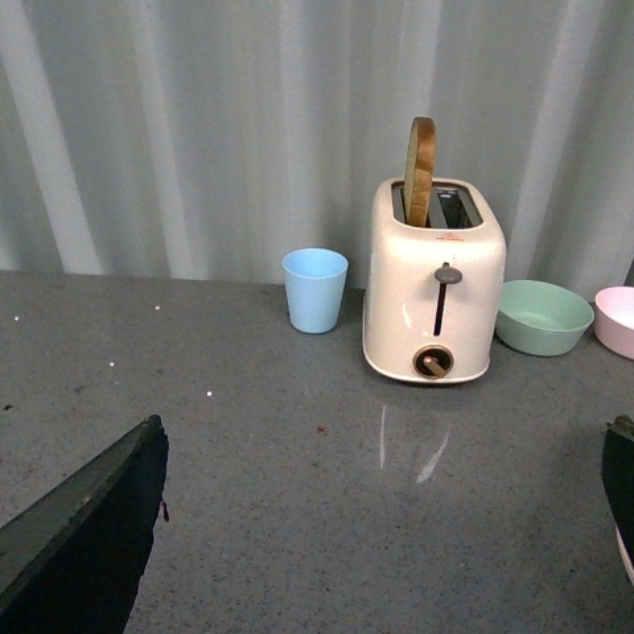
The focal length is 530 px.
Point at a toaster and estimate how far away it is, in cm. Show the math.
Position in the image: (433, 289)
Edges: (369, 275), (500, 287)
Span in the image = √((500 − 369)² + (287 − 275)²) = 132 px
Physical span ≈ 12.7 cm
Depth = focal length × physical span / span in the image = 530 × 12.7 / 132 = 51.0 cm
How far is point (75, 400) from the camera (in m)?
0.526
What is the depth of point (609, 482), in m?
0.097
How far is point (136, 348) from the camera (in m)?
0.607
